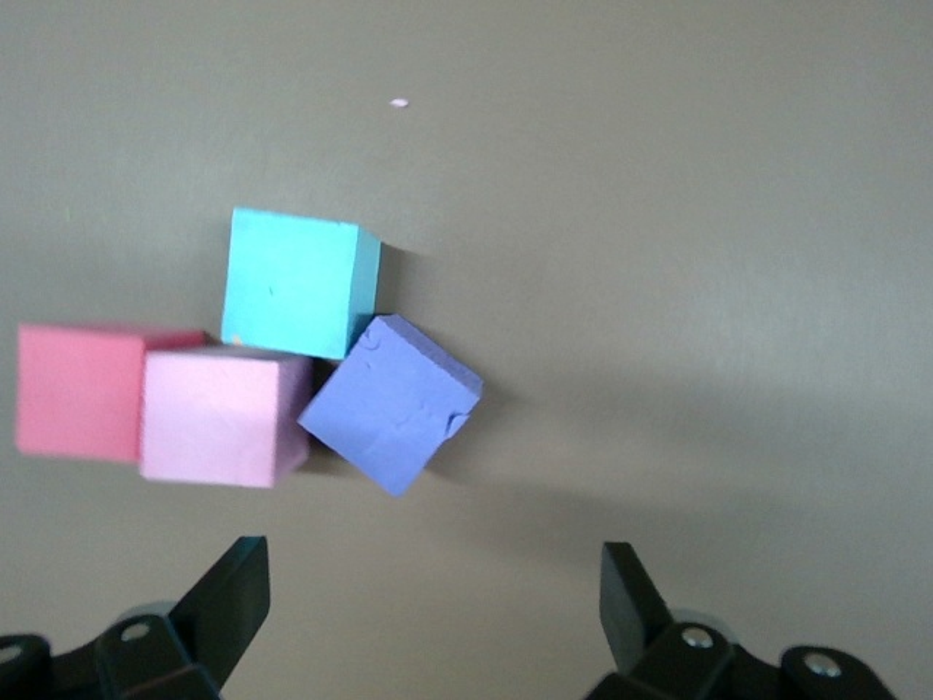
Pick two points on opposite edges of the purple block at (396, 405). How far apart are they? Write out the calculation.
True size ≈ 6.0 cm
Endpoints: (341, 363), (444, 442)
Size in pixels = √((444 - 341)² + (442 - 363)²) = 130 px
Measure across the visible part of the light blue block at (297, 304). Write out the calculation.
True size ≈ 6.1 cm
Endpoints: (291, 351), (310, 218)
Size in pixels = √((310 - 291)² + (351 - 218)²) = 134 px
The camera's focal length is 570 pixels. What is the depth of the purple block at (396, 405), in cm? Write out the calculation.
Distance = focal length · true size / size in pixels = 570 · 6.0 / 130 = 26.3 cm
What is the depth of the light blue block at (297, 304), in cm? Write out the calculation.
Distance = focal length · true size / size in pixels = 570 · 6.1 / 134 = 25.9 cm
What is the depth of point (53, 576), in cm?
33.2
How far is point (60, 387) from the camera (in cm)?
26.3
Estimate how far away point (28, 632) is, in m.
0.335
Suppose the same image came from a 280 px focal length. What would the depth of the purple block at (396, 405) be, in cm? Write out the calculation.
Distance = focal length · true size / size in pixels = 280 · 6.0 / 130 = 12.9 cm
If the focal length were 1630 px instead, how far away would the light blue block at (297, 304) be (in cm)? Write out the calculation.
Distance = focal length · true size / size in pixels = 1630 · 6.1 / 134 = 74.2 cm
